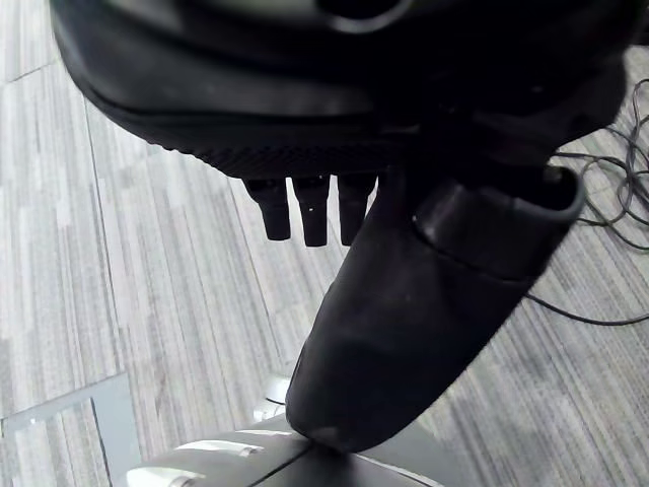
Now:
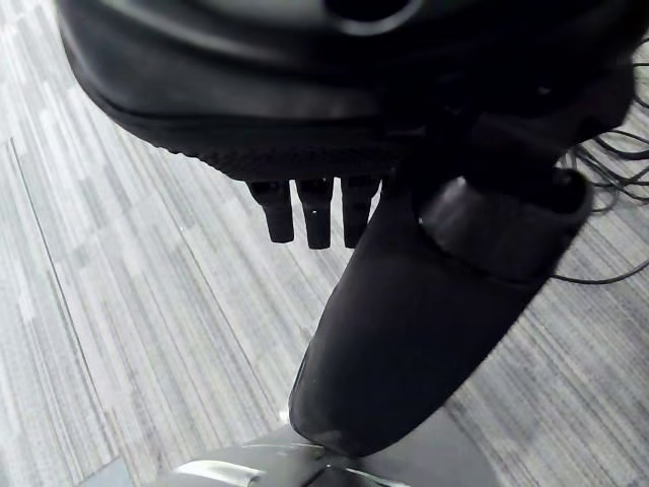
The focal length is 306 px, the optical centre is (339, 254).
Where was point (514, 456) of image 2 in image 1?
[505, 457]
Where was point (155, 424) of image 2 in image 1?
[166, 350]
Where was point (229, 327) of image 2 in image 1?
[255, 276]
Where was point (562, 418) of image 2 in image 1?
[559, 433]
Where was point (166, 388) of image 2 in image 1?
[184, 319]
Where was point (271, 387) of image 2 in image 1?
[284, 341]
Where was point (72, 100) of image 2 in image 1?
hidden
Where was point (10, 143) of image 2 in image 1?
hidden
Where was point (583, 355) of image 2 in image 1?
[594, 380]
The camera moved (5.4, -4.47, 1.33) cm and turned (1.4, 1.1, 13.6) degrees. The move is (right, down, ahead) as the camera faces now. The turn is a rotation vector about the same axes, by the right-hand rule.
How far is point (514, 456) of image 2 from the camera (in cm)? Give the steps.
Same point in image 1: (505, 457)
Lens distortion: small
Without the rotation = (505, 457) rotated by (-1.4, -1.1, -13.6) degrees = (544, 421)
Parallax in y = 421 - 456 = -35 px
Pixels from centre = 421 - 254 = 167 px
Depth = (focal length * move down - pixels from centre * move ahead) / parallax = (306 * (-4.47) - 167 * 1.33) / (-35) = (-1367.82 - 222.11) / (-35) = -1589.93 / (-35) = 45.4 cm
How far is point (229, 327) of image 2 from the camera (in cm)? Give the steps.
Same point in image 1: (255, 276)
Lens distortion: small
Without the rotation = (255, 276) rotated by (-1.4, -1.1, -13.6) degrees = (257, 304)
Parallax in x = 257 - 229 = 28 px
Pixels from centre = 257 - 339 = -82 px
Depth = (focal length * move right - pixels from centre * move ahead) / parallax = (306 * 5.4 - (-82) * 1.33) / 28 = (1652.4 - (-109.06)) / 28 = 1761.46 / 28 = 62.9 cm
